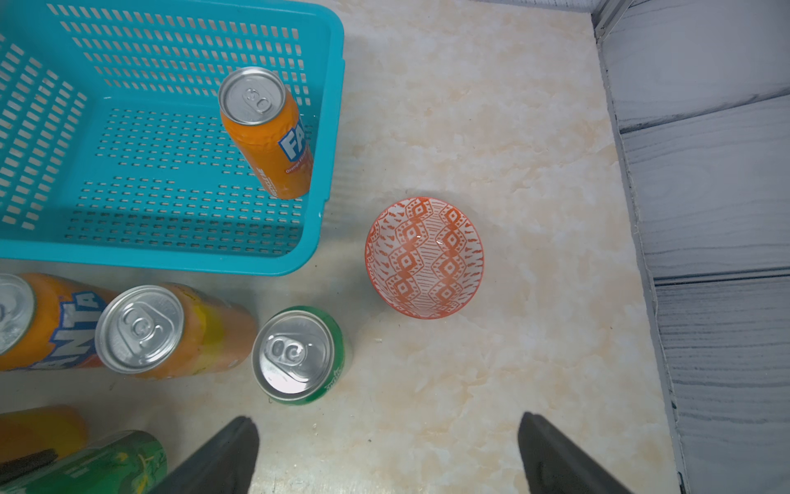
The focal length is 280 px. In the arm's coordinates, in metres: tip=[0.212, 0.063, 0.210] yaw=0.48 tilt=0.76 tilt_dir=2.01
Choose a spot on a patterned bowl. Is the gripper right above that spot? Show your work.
Patterned bowl: at (424, 248)
Where the gripper would land: (383, 374)
Error right in the image ≈ 0.044 m
Error up in the image ≈ 0.126 m
Image right, in the arm's axes = (cos(yaw), sin(yaw)) = (cos(0.48), sin(0.48)) = (0.887, 0.462)
Image up, in the arm's axes = (-sin(yaw), cos(yaw)) = (-0.462, 0.887)
Move = error right · image right + error up · image up = 0.044 · (0.887, 0.462) + 0.126 · (-0.462, 0.887) = (-0.019, 0.132) m
Target = tip + move = (0.212, 0.063) + (-0.019, 0.132) = (0.193, 0.195) m
Length of the move = √((-0.019)² + 0.132²) = 0.133 m
Lined up (within 0.02 m)? 0.133 ≥ 0.02, so no
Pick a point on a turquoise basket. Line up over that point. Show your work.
Turquoise basket: at (130, 184)
Where the gripper would land: (383, 374)
Error right in the image ≈ -0.299 m
Error up in the image ≈ 0.192 m
Image right, in the arm's axes = (cos(yaw), sin(yaw)) = (cos(0.48), sin(0.48)) = (0.887, 0.462)
Image up, in the arm's axes = (-sin(yaw), cos(yaw)) = (-0.462, 0.887)
Move = error right · image right + error up · image up = -0.299 · (0.887, 0.462) + 0.192 · (-0.462, 0.887) = (-0.354, 0.032) m
Target = tip + move = (0.212, 0.063) + (-0.354, 0.032) = (-0.142, 0.095) m
Length of the move = √((-0.354)² + 0.032²) = 0.355 m
Lined up to begin with (within 0.02 m)? 0.355 ≥ 0.02, so no
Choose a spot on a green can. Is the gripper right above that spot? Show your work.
Green can: at (300, 348)
Where the gripper would land: (383, 374)
Error right in the image ≈ -0.057 m
Error up in the image ≈ 0.022 m
Image right, in the arm's axes = (cos(yaw), sin(yaw)) = (cos(0.48), sin(0.48)) = (0.887, 0.462)
Image up, in the arm's axes = (-sin(yaw), cos(yaw)) = (-0.462, 0.887)
Move = error right · image right + error up · image up = -0.057 · (0.887, 0.462) + 0.022 · (-0.462, 0.887) = (-0.061, -0.007) m
Target = tip + move = (0.212, 0.063) + (-0.061, -0.007) = (0.151, 0.056) m
Length of the move = √((-0.061)² + (-0.007)²) = 0.061 m
Lined up (within 0.02 m)? 0.061 ≥ 0.02, so no
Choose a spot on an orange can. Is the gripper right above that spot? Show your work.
Orange can: at (261, 120)
Where the gripper would land: (383, 374)
Error right in the image ≈ -0.103 m
Error up in the image ≈ 0.186 m
Image right, in the arm's axes = (cos(yaw), sin(yaw)) = (cos(0.48), sin(0.48)) = (0.887, 0.462)
Image up, in the arm's axes = (-sin(yaw), cos(yaw)) = (-0.462, 0.887)
Move = error right · image right + error up · image up = -0.103 · (0.887, 0.462) + 0.186 · (-0.462, 0.887) = (-0.177, 0.117) m
Target = tip + move = (0.212, 0.063) + (-0.177, 0.117) = (0.035, 0.180) m
Length of the move = √((-0.177)² + 0.117²) = 0.212 m
Lined up (within 0.02 m)? 0.212 ≥ 0.02, so no
